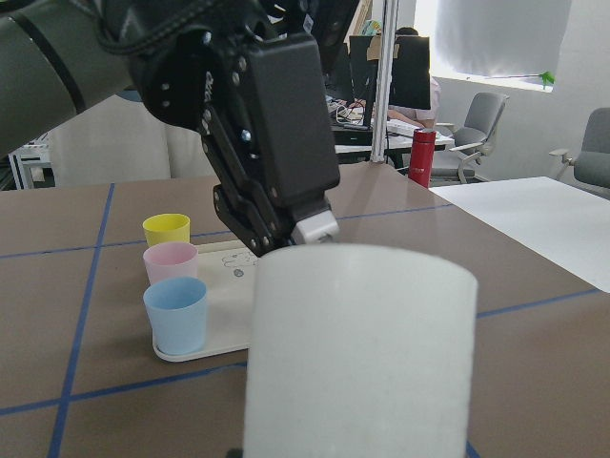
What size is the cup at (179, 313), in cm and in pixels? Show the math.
Real span ≈ 9.7 cm
Endpoints: (170, 279), (191, 352)
Apparent span = √((191 − 170)² + (352 − 279)²) = 76 px
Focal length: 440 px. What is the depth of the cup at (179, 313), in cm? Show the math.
Depth = focal length × real span ÷ apparent span = 440 × 9.7 ÷ 76 = 56.2 cm
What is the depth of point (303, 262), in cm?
13.9
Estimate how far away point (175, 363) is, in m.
0.552
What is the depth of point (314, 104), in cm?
21.1
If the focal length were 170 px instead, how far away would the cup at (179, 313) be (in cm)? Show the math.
Depth = focal length × real span ÷ apparent span = 170 × 9.7 ÷ 76 = 21.7 cm
